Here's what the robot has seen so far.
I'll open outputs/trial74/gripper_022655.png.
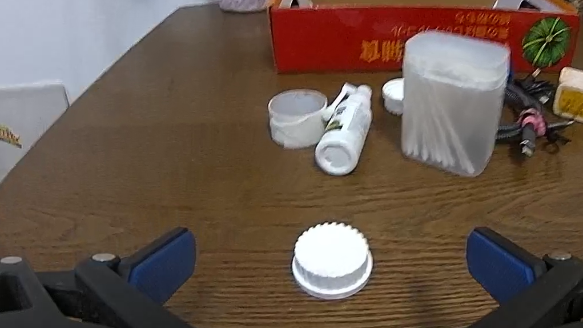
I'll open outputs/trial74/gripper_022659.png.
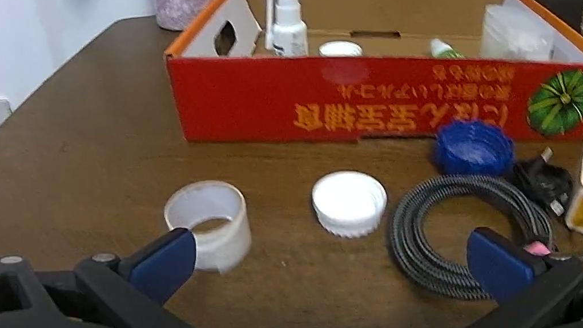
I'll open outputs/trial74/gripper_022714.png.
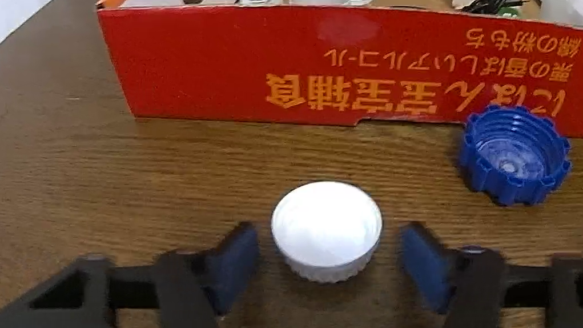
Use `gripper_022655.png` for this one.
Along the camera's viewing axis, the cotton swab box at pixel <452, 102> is 10 inches out.
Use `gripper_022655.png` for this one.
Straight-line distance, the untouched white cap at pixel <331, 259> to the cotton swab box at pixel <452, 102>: 5 inches.
